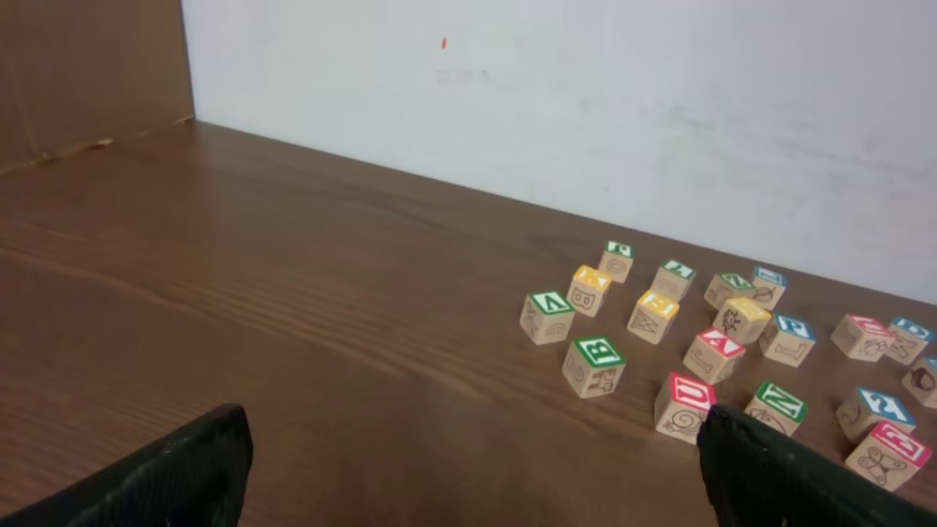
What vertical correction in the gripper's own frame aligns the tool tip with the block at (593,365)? down 5.2 in
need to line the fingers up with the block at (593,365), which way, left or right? right
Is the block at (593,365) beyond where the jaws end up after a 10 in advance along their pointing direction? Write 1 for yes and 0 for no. 0
